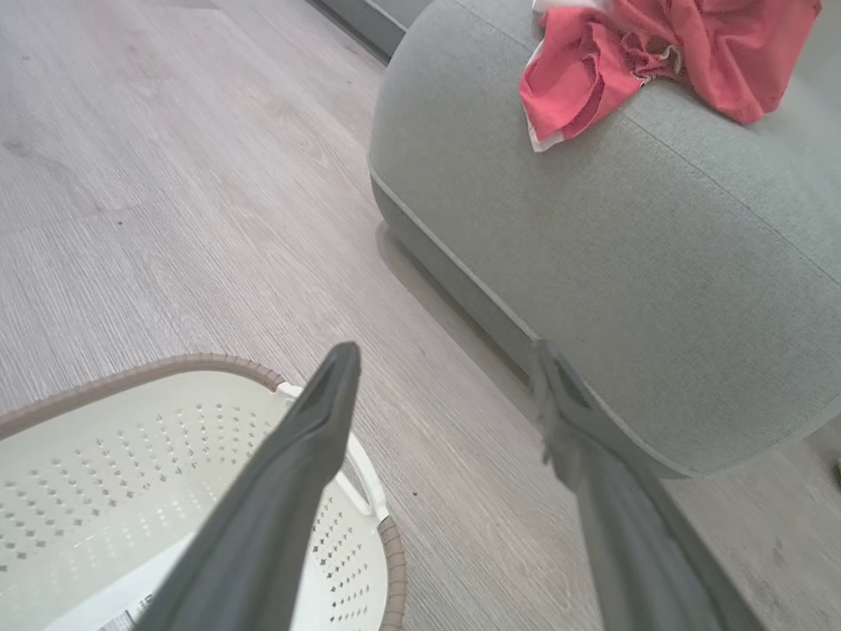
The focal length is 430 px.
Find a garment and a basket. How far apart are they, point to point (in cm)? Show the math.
Garment: pixel (618, 42), depth ≈ 37.2 cm
Basket: pixel (58, 505), depth ≈ 28.2 cm
Difference in the image plane ≈ 55.9 cm
Depth difference = 37.2 - 28.2 = 9.0 cm
Distance = √(difference in the image plane² + depth difference²) = √(55.9² + 9.0²) = 56.6 cm
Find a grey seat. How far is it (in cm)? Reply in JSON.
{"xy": [681, 244], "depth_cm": 35.0}
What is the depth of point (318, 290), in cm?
56.6
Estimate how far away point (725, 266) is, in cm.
33.4
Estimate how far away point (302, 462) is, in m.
0.077
